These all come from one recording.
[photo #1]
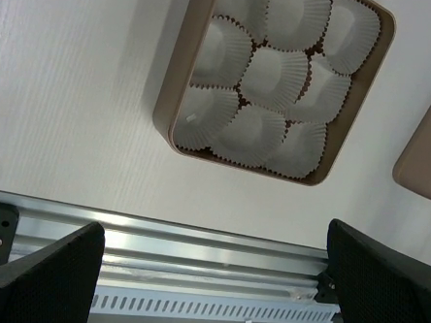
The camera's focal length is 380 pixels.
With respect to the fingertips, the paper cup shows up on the right side of the frame.
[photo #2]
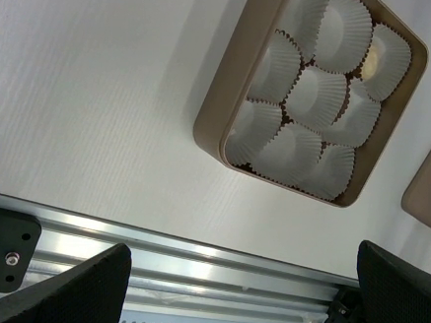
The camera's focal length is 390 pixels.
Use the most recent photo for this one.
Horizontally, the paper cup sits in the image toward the right.
